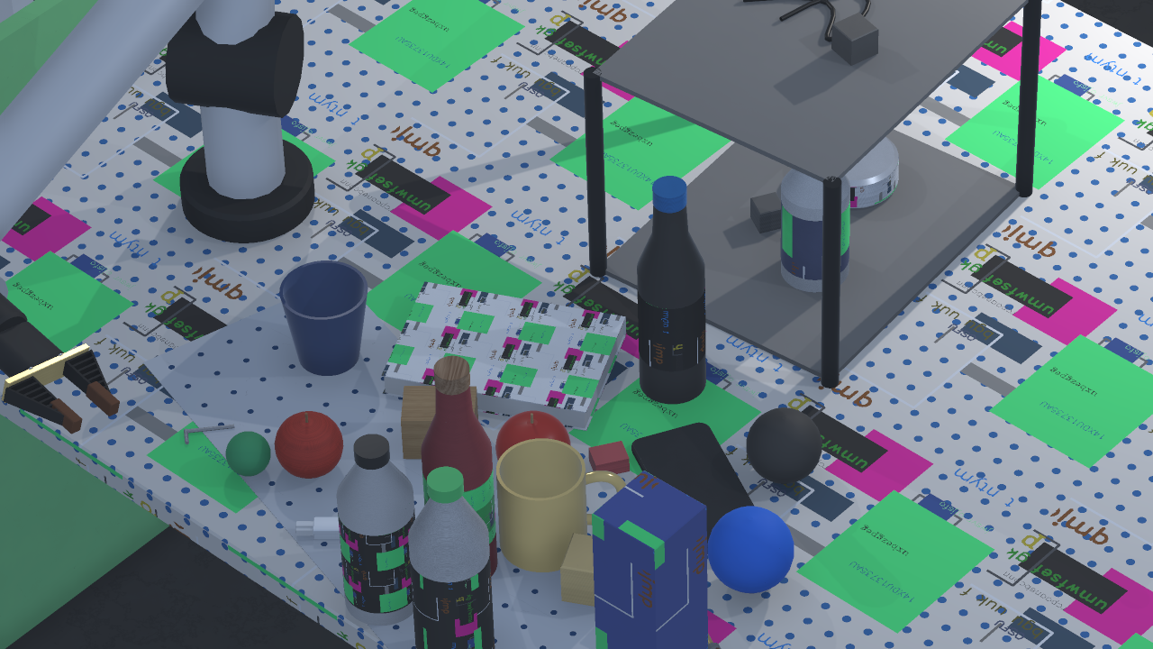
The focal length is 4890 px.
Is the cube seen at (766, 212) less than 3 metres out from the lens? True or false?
false
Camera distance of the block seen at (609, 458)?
roughly 4.30 metres
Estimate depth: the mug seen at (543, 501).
roughly 4.16 metres
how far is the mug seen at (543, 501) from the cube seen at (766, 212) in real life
roughly 0.48 metres
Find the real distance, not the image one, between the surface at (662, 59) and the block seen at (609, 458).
roughly 0.36 metres
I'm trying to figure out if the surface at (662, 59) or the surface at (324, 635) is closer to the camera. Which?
the surface at (662, 59)
